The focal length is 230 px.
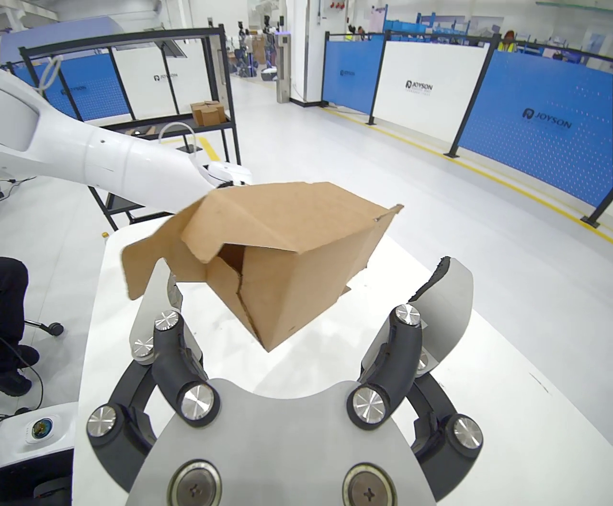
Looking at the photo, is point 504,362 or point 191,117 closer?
point 504,362

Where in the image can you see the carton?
[297, 250]

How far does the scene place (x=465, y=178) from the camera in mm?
2103

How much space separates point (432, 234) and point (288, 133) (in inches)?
91.28

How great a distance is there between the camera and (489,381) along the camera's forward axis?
28.9cm

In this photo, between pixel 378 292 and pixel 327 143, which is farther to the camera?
pixel 327 143

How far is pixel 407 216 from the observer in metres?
1.662

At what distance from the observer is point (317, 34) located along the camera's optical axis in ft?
11.147

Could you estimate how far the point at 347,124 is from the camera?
3.401 metres

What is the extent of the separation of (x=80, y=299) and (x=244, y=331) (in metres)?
1.237

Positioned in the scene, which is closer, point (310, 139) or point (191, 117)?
point (191, 117)

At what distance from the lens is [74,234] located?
4.885 ft

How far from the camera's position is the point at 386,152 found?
257.7cm

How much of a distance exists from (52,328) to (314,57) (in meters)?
4.540

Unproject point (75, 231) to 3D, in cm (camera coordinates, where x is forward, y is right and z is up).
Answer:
(151.2, -143.6, 10.8)

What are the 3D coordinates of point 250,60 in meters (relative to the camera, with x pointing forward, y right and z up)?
(4.288, -0.775, 3.585)

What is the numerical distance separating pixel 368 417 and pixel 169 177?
0.337 meters

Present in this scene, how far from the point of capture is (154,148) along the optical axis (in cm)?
30.5
